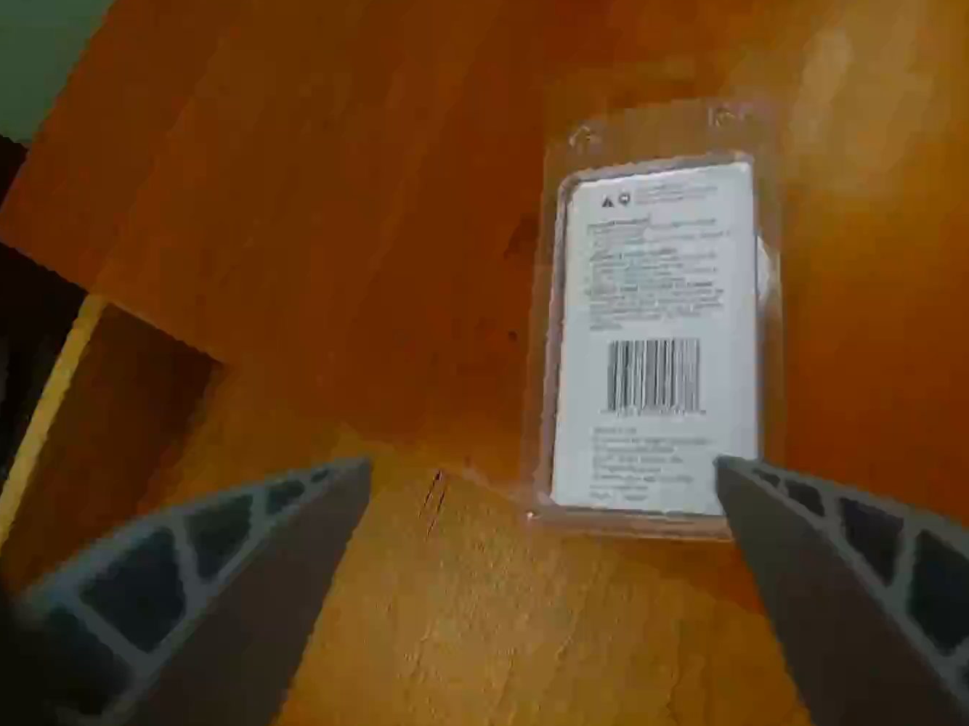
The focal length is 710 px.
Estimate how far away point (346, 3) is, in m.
0.292
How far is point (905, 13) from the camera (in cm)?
22.1
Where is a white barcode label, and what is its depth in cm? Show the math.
Pixel: (654, 385)
Edges: (653, 512), (664, 169)
Apparent size = √((664 − 653)² + (512 − 169)²) = 343 px
Physical size ≈ 9.8 cm
Depth = focal length × physical size / apparent size = 710 × 9.8 / 343 = 20.3 cm
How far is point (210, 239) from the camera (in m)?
0.274
